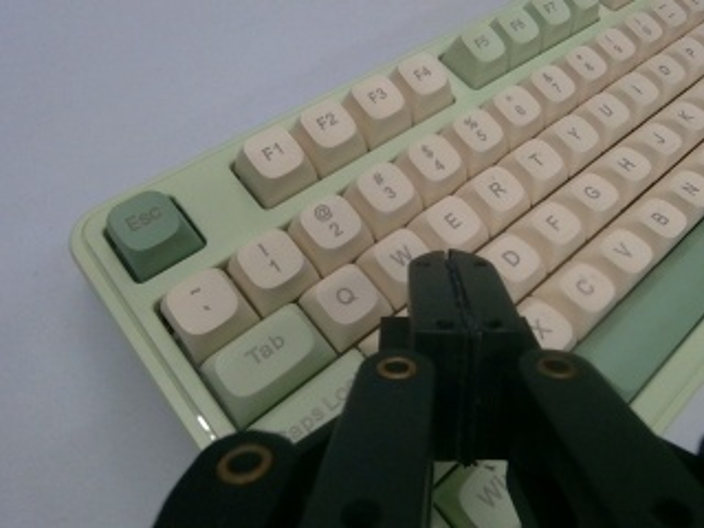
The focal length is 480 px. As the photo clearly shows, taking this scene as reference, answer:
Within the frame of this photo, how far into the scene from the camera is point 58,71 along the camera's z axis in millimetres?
209

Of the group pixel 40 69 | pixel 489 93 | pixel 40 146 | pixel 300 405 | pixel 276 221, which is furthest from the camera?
pixel 40 69

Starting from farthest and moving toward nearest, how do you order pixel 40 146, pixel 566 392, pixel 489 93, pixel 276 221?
pixel 40 146
pixel 489 93
pixel 276 221
pixel 566 392

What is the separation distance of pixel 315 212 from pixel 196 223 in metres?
0.033

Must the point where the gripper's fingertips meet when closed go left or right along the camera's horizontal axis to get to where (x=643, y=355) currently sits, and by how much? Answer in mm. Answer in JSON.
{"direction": "right", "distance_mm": 55}

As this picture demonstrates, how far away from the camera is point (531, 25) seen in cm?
17.0

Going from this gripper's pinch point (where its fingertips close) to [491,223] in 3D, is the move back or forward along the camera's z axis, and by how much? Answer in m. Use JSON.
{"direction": "forward", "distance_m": 0.024}

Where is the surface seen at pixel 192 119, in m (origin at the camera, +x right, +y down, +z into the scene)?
(-0.063, -0.057, 0.196)

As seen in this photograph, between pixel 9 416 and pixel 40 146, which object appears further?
pixel 40 146

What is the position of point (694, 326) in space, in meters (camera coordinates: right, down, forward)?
(0.097, 0.018, 0.126)

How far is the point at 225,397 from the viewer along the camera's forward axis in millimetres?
111

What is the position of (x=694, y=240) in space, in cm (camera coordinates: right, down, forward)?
(10.4, -0.7, 13.6)

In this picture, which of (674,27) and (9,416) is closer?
(9,416)

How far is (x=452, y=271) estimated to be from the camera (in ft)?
0.294

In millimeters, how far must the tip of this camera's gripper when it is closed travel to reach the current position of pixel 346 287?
24

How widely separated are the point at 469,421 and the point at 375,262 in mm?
59

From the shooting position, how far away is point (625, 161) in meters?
0.147

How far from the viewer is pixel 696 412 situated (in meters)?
0.135

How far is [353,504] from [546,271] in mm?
102

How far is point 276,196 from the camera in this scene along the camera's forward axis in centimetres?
13.8

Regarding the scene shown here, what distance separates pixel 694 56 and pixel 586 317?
13.2 centimetres

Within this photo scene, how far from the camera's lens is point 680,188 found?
5.64 inches

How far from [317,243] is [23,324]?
0.316ft

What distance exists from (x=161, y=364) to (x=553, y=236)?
0.354 feet

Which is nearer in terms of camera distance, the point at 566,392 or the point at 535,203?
the point at 566,392

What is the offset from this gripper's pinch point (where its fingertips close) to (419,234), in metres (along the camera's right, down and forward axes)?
(-0.001, -0.016, 0.021)

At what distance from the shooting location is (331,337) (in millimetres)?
120
